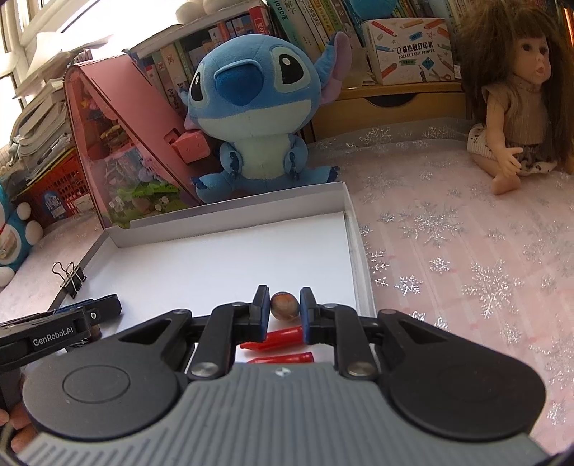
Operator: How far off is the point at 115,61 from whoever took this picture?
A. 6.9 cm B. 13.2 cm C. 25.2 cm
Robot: C
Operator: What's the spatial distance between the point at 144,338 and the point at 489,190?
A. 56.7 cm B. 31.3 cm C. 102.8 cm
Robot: B
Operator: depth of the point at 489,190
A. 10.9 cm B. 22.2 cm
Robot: B
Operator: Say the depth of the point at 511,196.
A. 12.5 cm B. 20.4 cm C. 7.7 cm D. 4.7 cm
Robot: B
